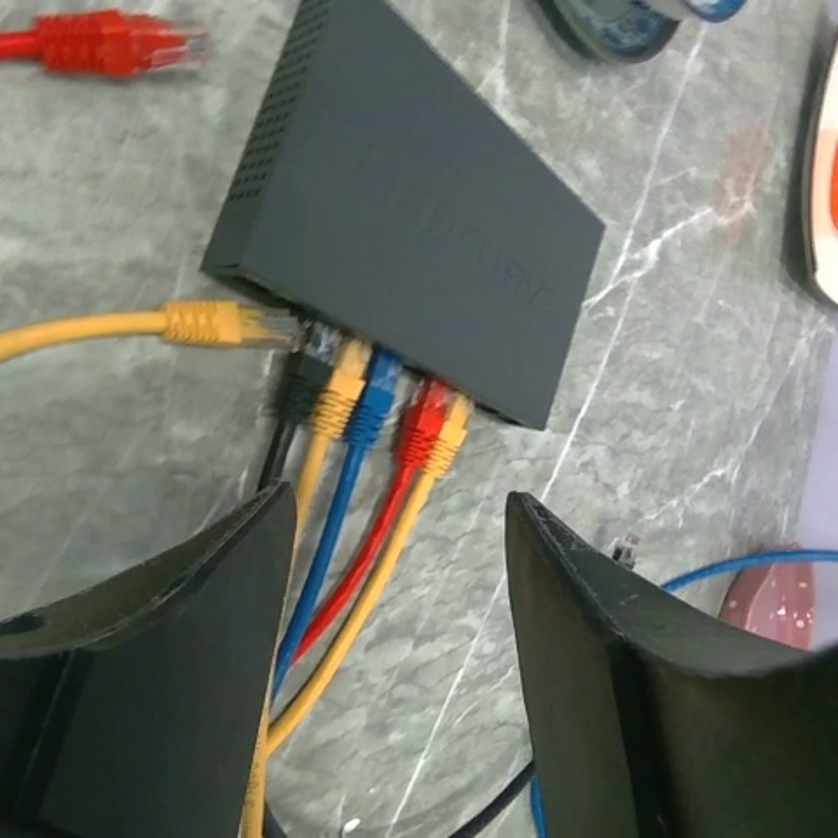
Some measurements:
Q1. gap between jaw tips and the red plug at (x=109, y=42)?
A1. Around 13 centimeters.

